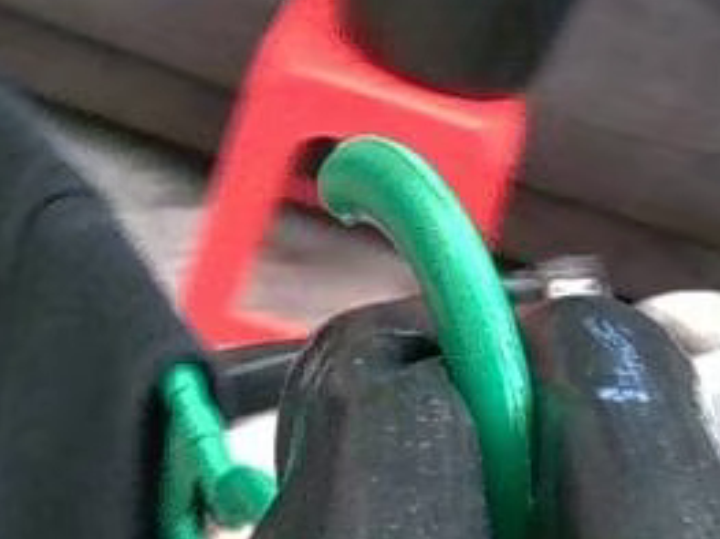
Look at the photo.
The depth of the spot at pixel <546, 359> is 7.9 cm.
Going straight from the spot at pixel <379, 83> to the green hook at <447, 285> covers 98.1 cm.
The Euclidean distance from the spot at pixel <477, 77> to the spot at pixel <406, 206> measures 96.8 cm.
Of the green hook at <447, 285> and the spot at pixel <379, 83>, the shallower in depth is the green hook at <447, 285>.
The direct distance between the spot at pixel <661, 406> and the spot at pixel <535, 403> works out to 0.9 cm.
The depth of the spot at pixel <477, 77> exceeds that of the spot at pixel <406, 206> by 94.6 cm.
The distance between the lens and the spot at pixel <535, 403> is 7.7 cm.
